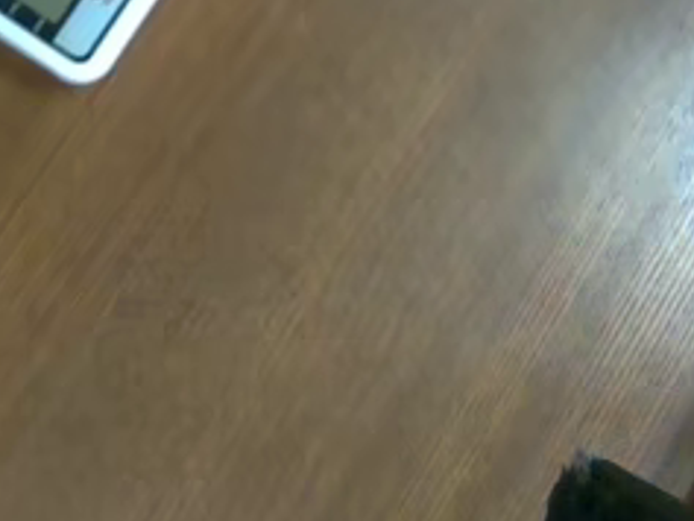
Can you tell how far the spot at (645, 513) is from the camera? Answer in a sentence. I'd estimate 3.7 inches.
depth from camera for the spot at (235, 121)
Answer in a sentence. I'd say 13.4 inches.
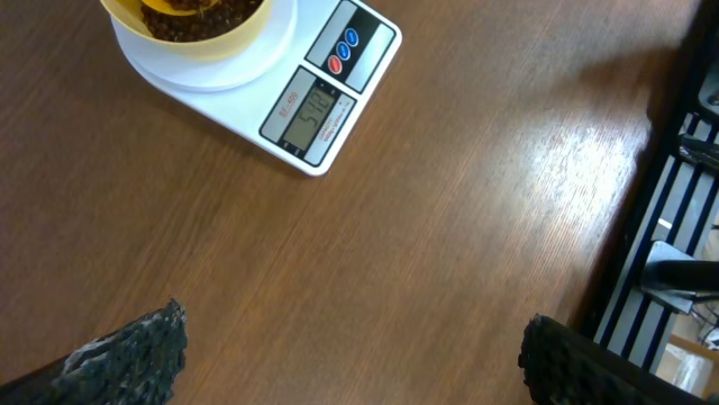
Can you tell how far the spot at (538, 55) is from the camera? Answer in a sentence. I'd estimate 13.7 inches.
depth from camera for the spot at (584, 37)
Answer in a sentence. I'd say 14.0 inches.
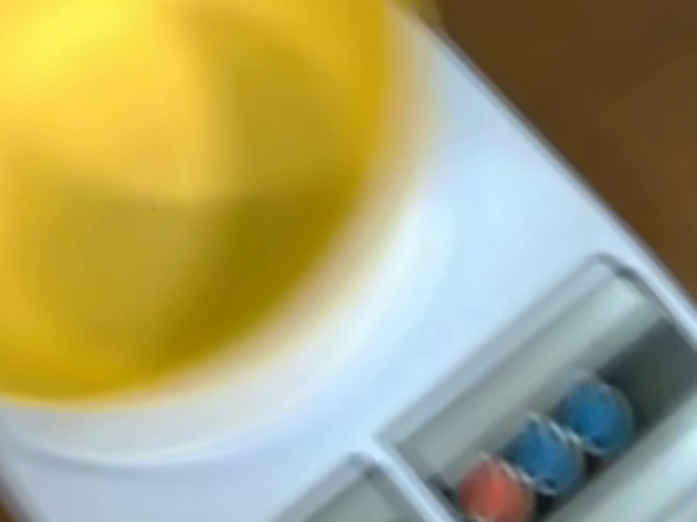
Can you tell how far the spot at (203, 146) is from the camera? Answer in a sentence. I'd estimate 8.3 inches.
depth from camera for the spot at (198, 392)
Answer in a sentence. I'd say 7.6 inches.
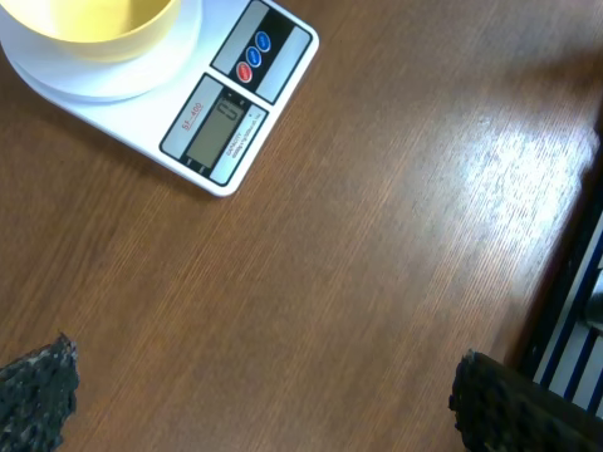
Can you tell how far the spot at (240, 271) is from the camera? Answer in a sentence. I'd estimate 11.9 inches.
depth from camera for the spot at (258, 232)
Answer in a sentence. I'd say 12.1 inches.
